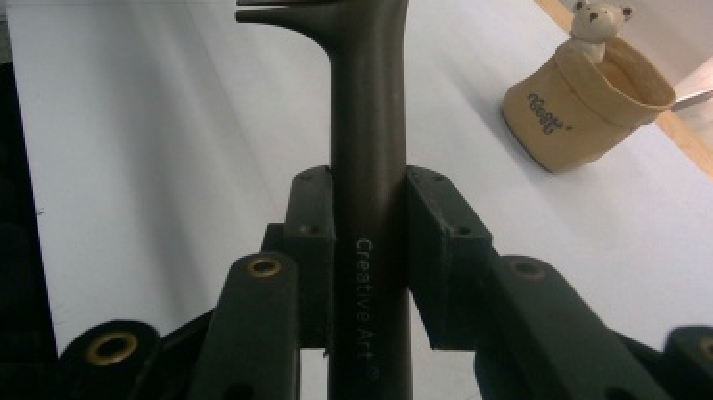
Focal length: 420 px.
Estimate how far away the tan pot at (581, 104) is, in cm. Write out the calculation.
True size ~ 7.3 cm
Edges: (551, 58), (618, 142)
Apparent size = sqrt((618 - 551)**2 + (142 - 58)**2) = 107 px
Depth = focal length * true size / apparent size = 420 * 7.3 / 107 = 28.7 cm
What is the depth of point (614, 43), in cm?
30.0
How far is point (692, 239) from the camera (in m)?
0.322
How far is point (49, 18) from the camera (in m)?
0.257
